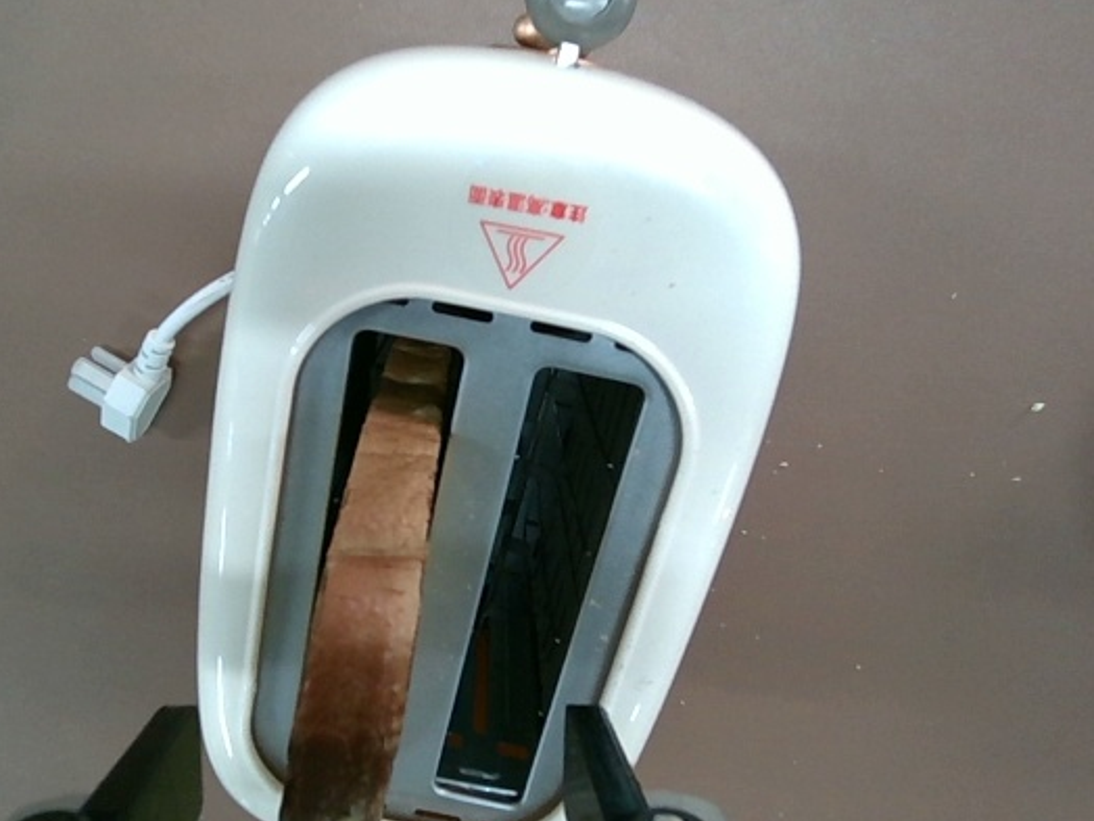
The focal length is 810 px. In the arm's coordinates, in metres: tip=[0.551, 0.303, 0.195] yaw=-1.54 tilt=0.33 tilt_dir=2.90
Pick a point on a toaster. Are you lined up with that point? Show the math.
Toaster: at (677, 232)
Spot straight below the gripper: (381, 736)
Offset right in the image: about 0.057 m
Offset up in the image: about 0.093 m
Image right, in the arm's axes = (cos(yaw), sin(yaw)) = (cos(-1.54), sin(-1.54)) = (0.031, -1.000)
Image up, in the arm's axes = (-sin(yaw), cos(yaw)) = (1.000, 0.031)
Move = offset right * image right + offset up * image up = 0.057 * (0.031, -1.000) + 0.093 * (1.000, 0.031) = (0.095, -0.054) m
Goal = tip + move = (0.551, 0.303) + (0.095, -0.054) = (0.646, 0.249) m
Length of the move = sqrt(0.095^2 + (-0.054)^2) = 0.109 m
Lined up (within 0.02 m)? 0.109 >= 0.02, so no
